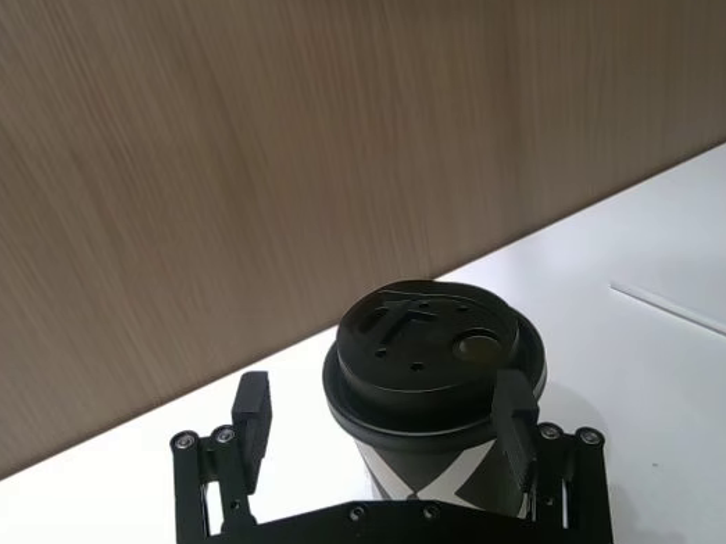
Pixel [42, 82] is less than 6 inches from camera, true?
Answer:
no
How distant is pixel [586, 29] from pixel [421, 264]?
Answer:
It's about 9 inches.
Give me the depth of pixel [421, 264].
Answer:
Depth: 18 inches.
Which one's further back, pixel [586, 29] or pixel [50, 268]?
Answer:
Pixel [586, 29] is the farther one.
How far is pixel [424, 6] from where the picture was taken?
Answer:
Depth: 14 inches.
